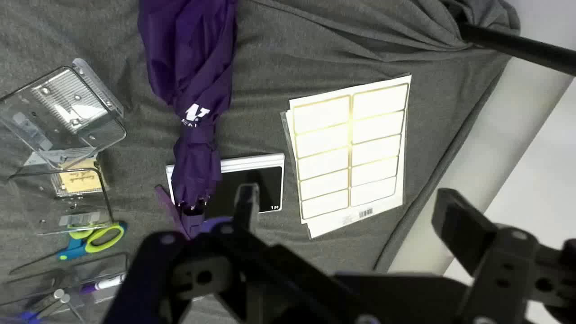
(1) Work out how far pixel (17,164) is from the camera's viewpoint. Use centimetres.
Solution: 47.2 cm.
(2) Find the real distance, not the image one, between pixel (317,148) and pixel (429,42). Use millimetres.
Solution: 250 mm.
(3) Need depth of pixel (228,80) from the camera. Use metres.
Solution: 0.420 m.
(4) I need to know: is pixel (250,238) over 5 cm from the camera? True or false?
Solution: True.
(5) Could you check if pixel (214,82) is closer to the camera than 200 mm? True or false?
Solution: False.
